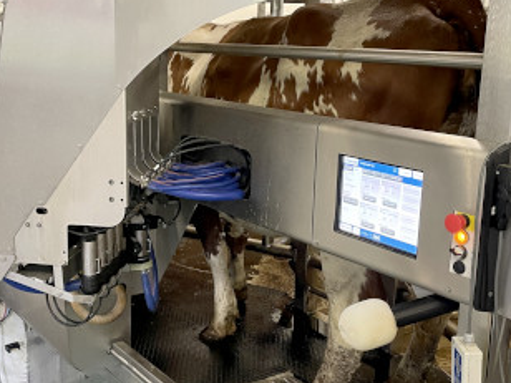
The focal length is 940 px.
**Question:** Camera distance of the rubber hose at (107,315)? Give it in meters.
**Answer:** around 3.070 m

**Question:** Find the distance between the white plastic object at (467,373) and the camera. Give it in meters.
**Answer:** around 1.945 m

